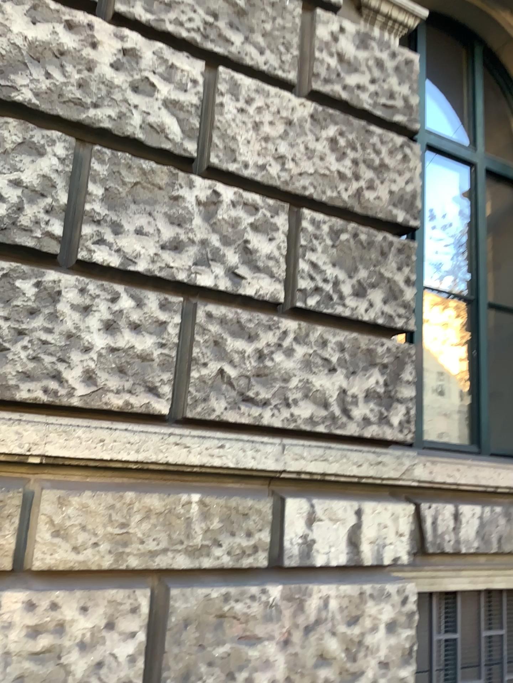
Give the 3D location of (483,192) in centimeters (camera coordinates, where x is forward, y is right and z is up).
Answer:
(390, 157, 98)

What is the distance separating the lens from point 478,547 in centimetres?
299

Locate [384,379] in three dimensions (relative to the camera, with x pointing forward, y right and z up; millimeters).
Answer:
(2506, 571, -198)

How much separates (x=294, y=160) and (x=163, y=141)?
1.96ft

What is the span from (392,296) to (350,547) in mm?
1115

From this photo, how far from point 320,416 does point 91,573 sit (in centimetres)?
103

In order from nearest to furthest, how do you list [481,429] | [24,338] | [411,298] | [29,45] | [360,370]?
[24,338] → [29,45] → [360,370] → [411,298] → [481,429]

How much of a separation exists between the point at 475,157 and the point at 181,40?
2.46m

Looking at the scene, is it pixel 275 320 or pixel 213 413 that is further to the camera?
pixel 275 320

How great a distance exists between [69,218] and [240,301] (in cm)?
71

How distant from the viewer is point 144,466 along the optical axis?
199cm

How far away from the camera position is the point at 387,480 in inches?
96.0

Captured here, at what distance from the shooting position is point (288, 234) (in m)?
2.40

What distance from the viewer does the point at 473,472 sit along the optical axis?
9.67 ft

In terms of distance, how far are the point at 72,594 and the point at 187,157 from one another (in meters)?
1.61

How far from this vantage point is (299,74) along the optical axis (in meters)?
2.60

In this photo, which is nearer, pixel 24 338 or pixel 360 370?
pixel 24 338

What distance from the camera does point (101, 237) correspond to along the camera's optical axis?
2.02 metres

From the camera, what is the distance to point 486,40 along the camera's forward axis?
13.4 ft

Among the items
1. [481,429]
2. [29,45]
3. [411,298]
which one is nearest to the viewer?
[29,45]

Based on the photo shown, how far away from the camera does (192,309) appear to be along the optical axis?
2152 millimetres

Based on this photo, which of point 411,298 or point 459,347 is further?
point 459,347

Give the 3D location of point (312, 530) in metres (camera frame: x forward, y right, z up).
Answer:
(2.21, 0.22, -0.77)
